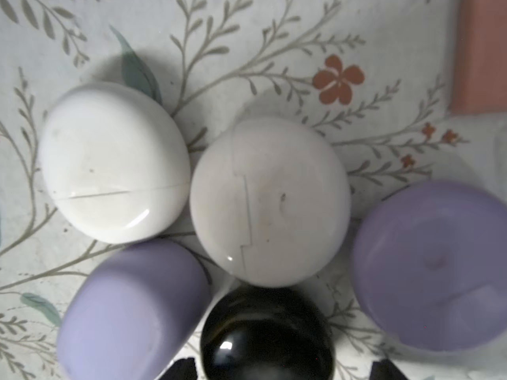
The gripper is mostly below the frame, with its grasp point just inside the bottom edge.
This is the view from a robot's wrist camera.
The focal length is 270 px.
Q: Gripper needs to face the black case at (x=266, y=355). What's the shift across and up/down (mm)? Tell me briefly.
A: Go 7 millimetres left and 11 millimetres up.
